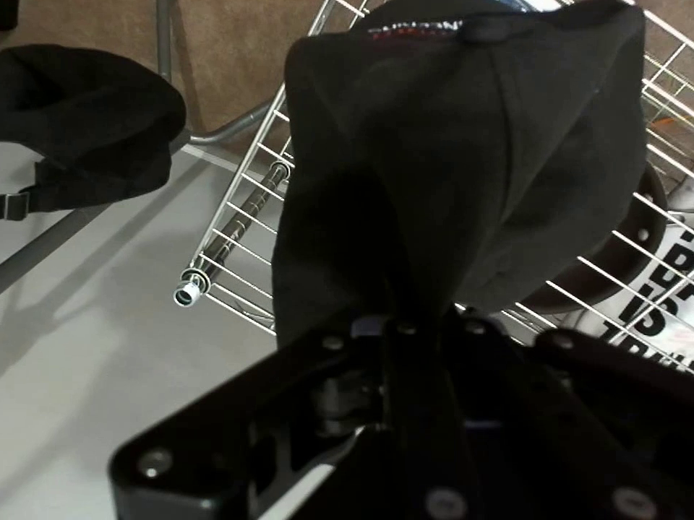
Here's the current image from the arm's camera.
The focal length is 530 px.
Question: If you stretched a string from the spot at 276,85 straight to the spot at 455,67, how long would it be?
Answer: 1.319 m

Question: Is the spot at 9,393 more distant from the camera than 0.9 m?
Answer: no

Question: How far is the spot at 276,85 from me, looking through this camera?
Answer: 1.381 m

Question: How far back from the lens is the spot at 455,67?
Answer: 0.144 m

